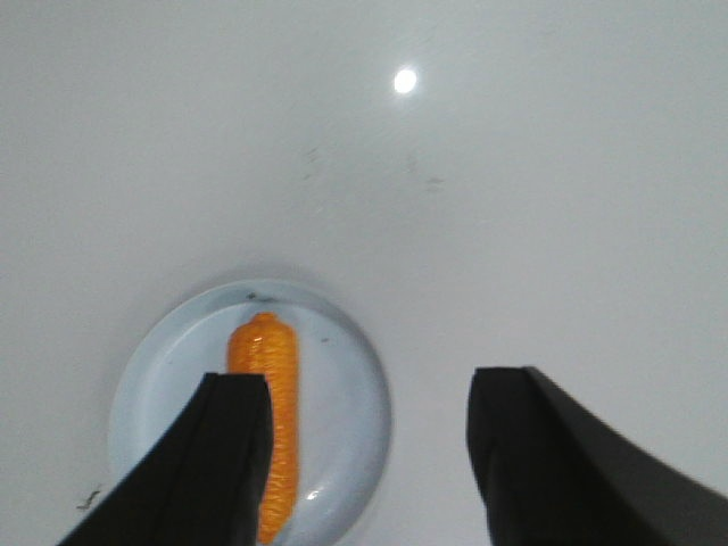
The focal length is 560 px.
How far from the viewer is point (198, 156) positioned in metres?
0.40

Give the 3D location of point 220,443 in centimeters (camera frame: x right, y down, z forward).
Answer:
(-2.2, 2.8, 8.7)

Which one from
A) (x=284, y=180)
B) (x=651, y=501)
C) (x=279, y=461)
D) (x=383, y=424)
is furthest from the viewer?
(x=284, y=180)

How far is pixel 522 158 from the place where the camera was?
391 millimetres

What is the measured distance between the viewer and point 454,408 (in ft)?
1.20

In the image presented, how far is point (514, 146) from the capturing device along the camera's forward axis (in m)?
0.39

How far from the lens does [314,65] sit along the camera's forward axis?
15.96 inches

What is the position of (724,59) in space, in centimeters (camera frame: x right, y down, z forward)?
(25.5, -14.0, 39.5)

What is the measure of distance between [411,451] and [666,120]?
285mm

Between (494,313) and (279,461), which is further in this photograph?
(494,313)

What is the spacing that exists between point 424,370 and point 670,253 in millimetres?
182

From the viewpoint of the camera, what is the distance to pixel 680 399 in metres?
0.36

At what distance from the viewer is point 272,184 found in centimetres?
39.4

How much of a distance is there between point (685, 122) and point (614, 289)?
128 mm

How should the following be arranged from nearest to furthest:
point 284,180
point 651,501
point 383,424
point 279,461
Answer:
point 651,501 → point 279,461 → point 383,424 → point 284,180

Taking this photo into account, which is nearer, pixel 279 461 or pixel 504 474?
pixel 504 474

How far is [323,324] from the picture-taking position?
1.238 ft

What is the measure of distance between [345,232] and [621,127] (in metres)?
0.20

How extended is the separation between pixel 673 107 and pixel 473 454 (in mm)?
374

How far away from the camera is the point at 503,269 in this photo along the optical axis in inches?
14.95

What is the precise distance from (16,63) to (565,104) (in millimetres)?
397

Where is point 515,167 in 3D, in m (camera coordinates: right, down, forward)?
(0.108, -0.064, 0.390)

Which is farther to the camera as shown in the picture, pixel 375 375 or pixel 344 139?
pixel 344 139
